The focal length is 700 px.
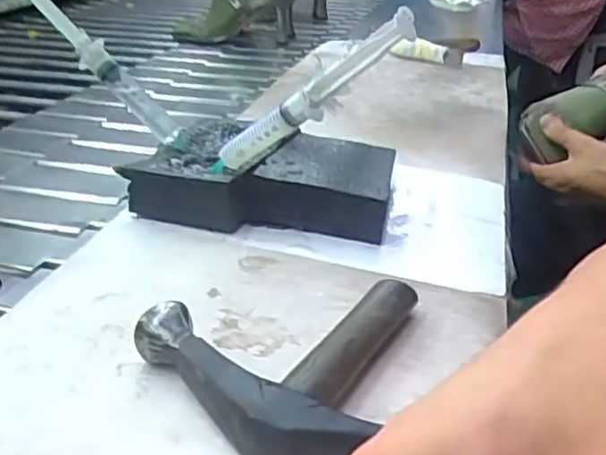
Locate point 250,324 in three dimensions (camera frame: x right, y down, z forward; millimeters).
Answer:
(-27, 49, 353)

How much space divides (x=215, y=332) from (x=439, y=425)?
201mm

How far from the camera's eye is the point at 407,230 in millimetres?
460

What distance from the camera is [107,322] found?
350 mm

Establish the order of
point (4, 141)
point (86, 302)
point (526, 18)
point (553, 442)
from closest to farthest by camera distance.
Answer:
point (553, 442) < point (86, 302) < point (4, 141) < point (526, 18)

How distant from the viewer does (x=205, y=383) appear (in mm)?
281

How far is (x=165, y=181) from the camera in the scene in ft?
1.436

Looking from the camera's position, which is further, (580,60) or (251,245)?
(580,60)

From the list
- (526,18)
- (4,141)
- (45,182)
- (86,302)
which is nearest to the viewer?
(86,302)

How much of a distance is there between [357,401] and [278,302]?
82 mm

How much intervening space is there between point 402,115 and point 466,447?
1.804 ft

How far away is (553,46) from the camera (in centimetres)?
218.8

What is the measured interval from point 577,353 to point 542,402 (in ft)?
0.055

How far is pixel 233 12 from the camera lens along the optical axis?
47.71 inches

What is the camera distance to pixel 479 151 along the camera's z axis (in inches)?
23.34

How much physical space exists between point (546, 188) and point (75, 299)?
0.529 meters

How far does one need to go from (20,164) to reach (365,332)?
1.678ft

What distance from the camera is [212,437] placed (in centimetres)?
28.3

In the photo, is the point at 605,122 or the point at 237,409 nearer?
the point at 237,409

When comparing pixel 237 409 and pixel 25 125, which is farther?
pixel 25 125

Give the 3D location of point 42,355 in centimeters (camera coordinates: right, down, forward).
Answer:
(-12.1, 5.9, 32.4)

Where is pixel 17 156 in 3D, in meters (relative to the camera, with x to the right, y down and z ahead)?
(-0.294, -0.073, 0.718)

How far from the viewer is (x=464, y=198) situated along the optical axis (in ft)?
1.670
